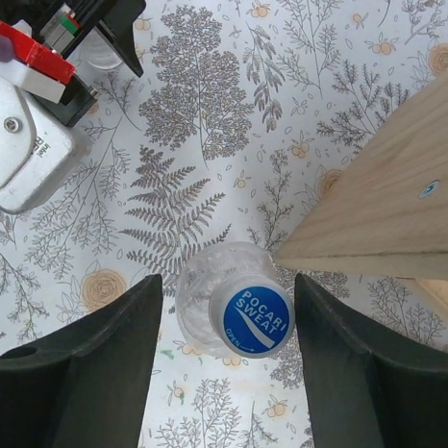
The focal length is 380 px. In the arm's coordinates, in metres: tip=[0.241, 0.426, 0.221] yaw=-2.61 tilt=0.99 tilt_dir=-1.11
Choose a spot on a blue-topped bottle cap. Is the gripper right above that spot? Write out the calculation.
Blue-topped bottle cap: at (251, 308)
Where the gripper would land: (227, 283)
Gap right in the image ≈ 0.008 m
Gap up in the image ≈ -0.008 m
Image right, in the arm's axes = (cos(yaw), sin(yaw)) = (cos(-2.61), sin(-2.61)) = (-0.862, -0.507)
Image up, in the arm's axes = (-sin(yaw), cos(yaw)) = (0.507, -0.862)
Move = gap right × image right + gap up × image up = 0.008 × (-0.862, -0.507) + (-0.008) × (0.507, -0.862) = (-0.011, 0.003) m
New position = tip + move = (0.241, 0.426) + (-0.011, 0.003) = (0.230, 0.429) m
Distance to move = √((-0.011)² + 0.003²) = 0.011 m
Lined up (within 0.02 m)? 0.011 < 0.02, so yes
